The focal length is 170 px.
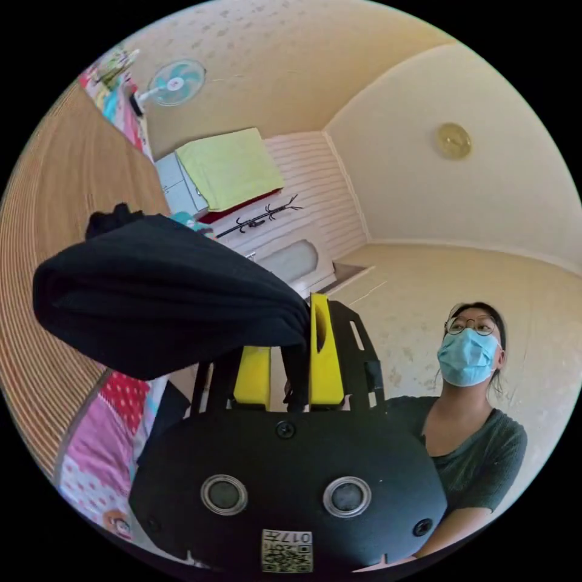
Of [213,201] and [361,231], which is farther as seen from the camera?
[361,231]

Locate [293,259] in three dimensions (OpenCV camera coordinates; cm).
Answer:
(0.1, -46.6, 207.9)

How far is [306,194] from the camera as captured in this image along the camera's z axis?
76.85 inches

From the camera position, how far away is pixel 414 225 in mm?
1592

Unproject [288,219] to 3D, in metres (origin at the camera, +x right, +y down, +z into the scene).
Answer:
(-0.059, -0.950, 1.962)

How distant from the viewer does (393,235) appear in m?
1.943

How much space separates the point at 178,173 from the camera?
1.224m

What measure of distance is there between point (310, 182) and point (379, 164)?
0.910m

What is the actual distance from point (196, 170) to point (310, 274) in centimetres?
180.4

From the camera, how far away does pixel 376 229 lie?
212.7 centimetres

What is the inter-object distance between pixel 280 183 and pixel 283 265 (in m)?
0.972

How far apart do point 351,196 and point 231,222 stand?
5.604ft

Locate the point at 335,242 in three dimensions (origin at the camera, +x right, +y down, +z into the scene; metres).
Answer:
(0.579, -0.743, 2.208)

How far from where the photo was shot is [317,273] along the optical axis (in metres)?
2.206

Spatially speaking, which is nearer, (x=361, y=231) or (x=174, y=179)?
(x=174, y=179)

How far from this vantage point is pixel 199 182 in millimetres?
1334

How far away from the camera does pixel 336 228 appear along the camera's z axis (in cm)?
216.9

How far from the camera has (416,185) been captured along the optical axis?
1.284 metres

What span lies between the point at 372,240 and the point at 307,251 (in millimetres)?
1058

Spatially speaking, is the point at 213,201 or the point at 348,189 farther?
the point at 348,189

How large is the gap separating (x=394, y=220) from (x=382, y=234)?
1.019 ft
